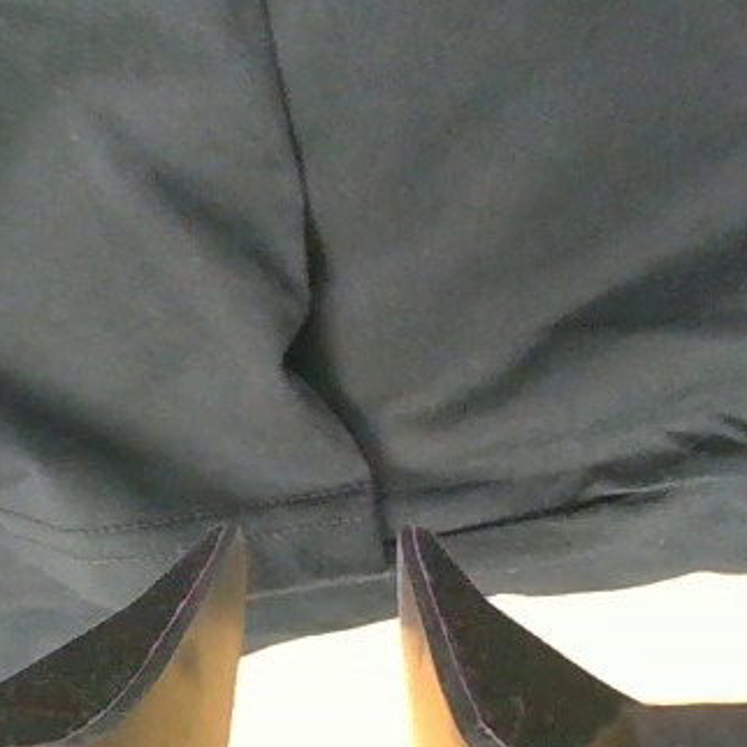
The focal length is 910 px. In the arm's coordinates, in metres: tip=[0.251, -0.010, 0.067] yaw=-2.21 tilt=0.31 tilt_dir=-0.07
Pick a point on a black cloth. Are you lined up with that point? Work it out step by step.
Black cloth: pixel (77, 214)
Where the gripper would land: (368, 374)
Offset right in the image ≈ -0.057 m
Offset up in the image ≈ 0.033 m
Image right, in the arm's axes = (cos(yaw), sin(yaw)) = (cos(-2.21), sin(-2.21)) = (-0.597, -0.803)
Image up, in the arm's axes = (-sin(yaw), cos(yaw)) = (0.803, -0.597)
Move = offset right × image right + offset up × image up = -0.057 × (-0.597, -0.803) + 0.033 × (0.803, -0.597) = (0.061, 0.026) m
New position = tip + move = (0.251, -0.010) + (0.061, 0.026) = (0.312, 0.016) m
Length of the move = √(0.061² + 0.026²) = 0.066 m
Lined up (within 0.02 m)? 0.066 ≥ 0.02, so no
